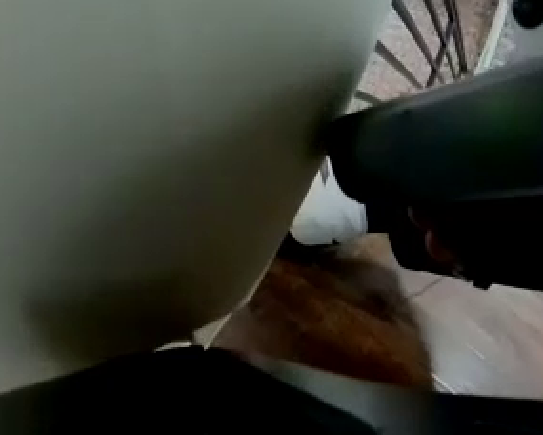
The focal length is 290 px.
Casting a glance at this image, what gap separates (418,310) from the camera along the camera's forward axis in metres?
0.392

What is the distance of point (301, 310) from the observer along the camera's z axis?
0.322m

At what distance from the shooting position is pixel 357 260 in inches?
18.28

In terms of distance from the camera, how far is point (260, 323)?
11.30 inches

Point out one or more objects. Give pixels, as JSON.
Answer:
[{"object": "trash bin", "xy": [69, 42]}]

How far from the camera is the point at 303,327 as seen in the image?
30.2 centimetres

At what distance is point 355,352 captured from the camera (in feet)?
0.973

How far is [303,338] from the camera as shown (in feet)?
0.950
